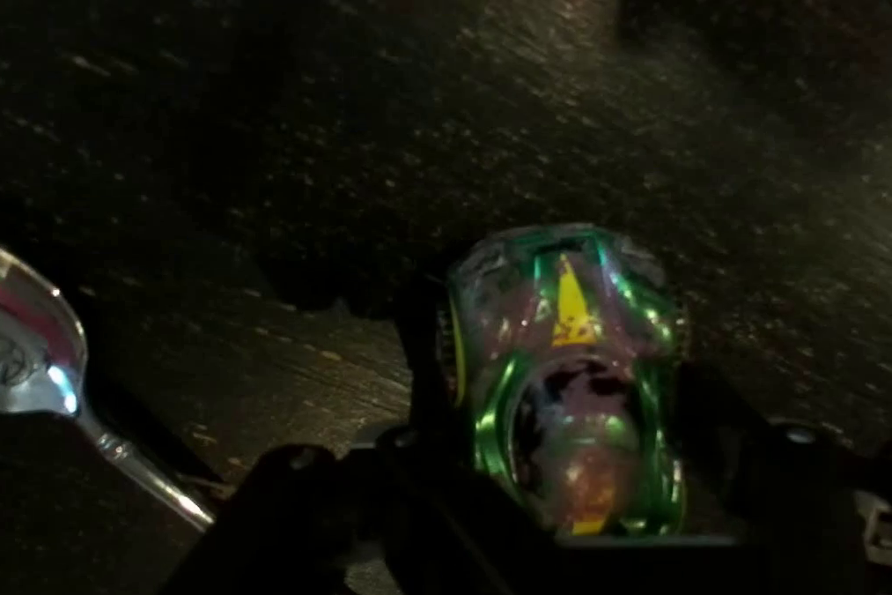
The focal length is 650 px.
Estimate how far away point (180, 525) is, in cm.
18.7
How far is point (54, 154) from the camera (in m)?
0.153
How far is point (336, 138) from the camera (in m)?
0.161
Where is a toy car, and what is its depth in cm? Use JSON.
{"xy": [561, 320], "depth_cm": 13.8}
